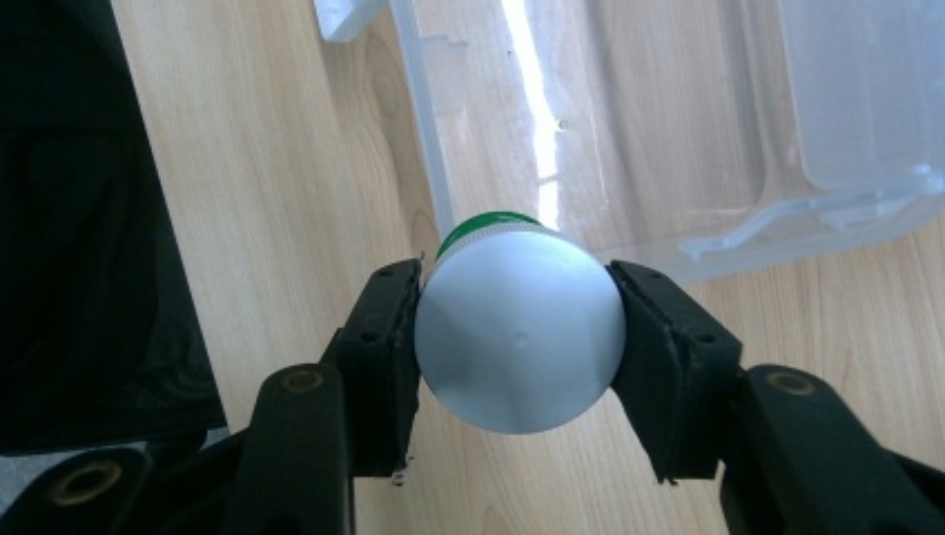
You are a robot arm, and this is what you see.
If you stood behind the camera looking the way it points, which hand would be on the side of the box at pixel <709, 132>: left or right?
right
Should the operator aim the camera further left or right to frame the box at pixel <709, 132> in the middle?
right
